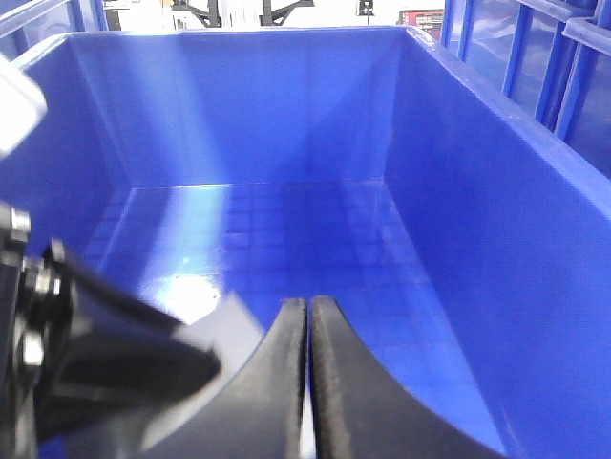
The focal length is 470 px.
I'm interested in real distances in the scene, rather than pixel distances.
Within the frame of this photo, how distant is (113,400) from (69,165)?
0.29m

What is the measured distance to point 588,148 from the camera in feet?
1.59

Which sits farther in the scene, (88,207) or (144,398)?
(88,207)

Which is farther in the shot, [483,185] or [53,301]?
[483,185]

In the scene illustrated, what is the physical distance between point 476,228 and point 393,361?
0.11 m

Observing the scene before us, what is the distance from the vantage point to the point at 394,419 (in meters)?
0.07

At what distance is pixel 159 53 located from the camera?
457 millimetres

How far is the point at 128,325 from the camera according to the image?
0.631 ft

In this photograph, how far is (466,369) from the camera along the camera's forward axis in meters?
0.32

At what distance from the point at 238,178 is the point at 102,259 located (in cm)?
17.1

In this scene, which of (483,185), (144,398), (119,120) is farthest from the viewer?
(119,120)

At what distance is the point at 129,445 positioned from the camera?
0.633 feet

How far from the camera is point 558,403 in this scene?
0.22m

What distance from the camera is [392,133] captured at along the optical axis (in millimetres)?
504

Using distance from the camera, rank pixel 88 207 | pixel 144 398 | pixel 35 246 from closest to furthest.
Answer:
pixel 144 398 → pixel 35 246 → pixel 88 207

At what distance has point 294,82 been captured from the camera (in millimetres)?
481

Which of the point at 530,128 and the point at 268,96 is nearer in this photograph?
the point at 530,128

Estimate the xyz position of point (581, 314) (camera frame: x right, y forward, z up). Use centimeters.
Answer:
(11.8, 20.5, -4.3)

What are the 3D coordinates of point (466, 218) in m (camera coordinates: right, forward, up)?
(0.108, 0.321, -0.004)

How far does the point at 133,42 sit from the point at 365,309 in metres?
0.33

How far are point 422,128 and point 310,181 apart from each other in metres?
0.17

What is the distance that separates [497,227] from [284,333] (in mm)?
215

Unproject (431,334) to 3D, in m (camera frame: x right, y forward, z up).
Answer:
(0.092, 0.348, -0.088)
